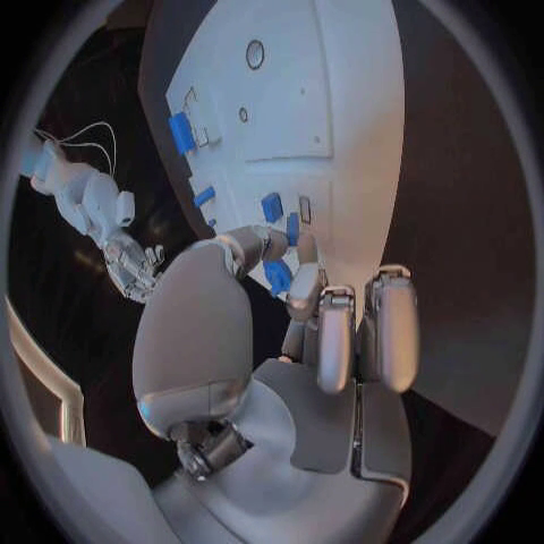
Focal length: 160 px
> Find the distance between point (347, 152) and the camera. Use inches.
~3.6 inches.
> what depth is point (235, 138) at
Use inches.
~6.0 inches.
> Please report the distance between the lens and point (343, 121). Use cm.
~7.9 centimetres.
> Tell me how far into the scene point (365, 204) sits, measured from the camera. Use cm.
~10.2 centimetres.
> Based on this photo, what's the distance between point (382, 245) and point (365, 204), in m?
~0.032 metres.
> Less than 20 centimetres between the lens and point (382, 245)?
Yep.
